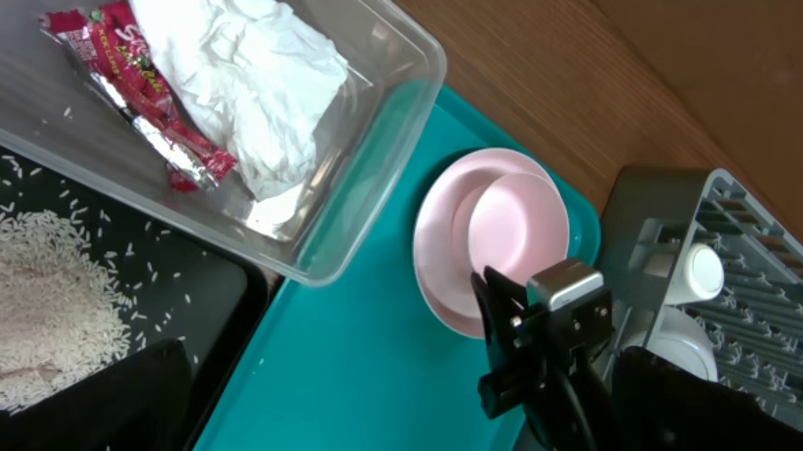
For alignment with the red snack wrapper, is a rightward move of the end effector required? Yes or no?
No.
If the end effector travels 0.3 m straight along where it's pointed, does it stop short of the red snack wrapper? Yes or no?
No.
